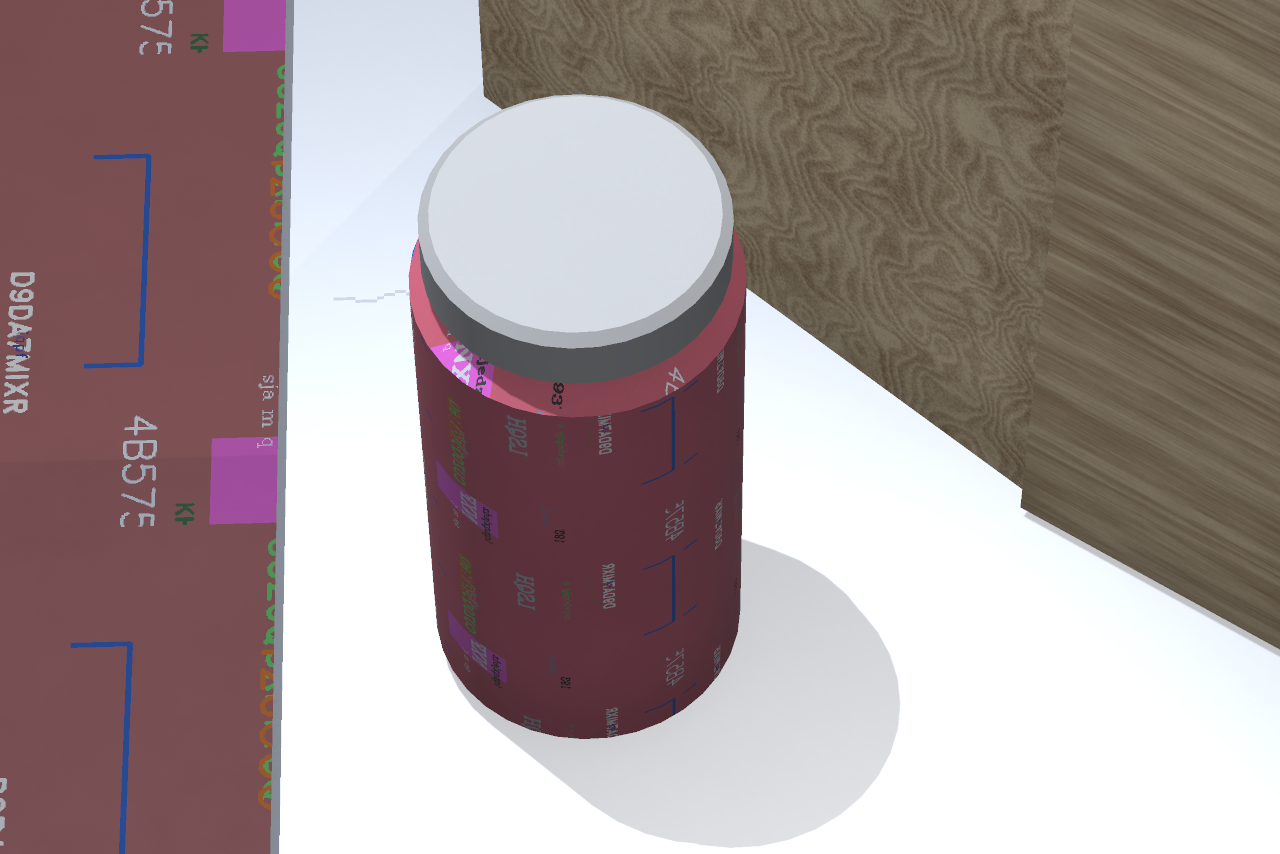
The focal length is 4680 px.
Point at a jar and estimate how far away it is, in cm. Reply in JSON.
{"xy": [581, 412], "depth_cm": 84.0}
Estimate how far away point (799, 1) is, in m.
0.911
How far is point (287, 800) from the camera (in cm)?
93.4
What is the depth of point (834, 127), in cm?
93.3
